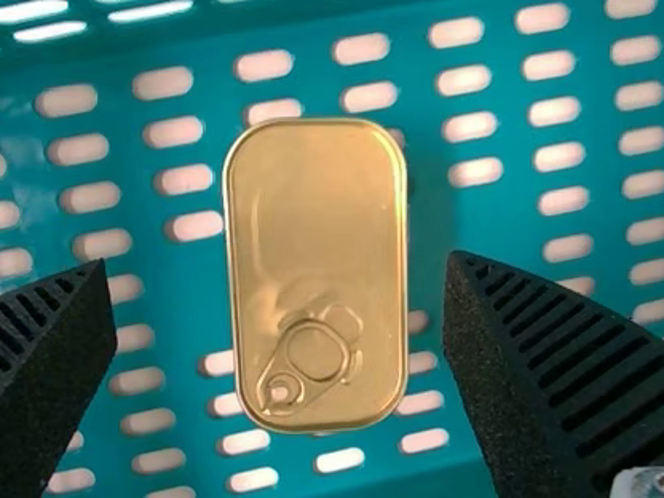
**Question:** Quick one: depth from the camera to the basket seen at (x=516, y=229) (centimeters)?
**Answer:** Around 25.6 cm

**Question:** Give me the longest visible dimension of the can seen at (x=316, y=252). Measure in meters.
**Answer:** Around 0.102 m

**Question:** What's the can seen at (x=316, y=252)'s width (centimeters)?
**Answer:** Around 5.7 cm

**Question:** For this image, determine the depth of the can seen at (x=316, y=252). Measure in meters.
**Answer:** Around 0.195 m

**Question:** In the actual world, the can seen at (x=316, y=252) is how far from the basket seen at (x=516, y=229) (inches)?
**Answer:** Around 4.0 in

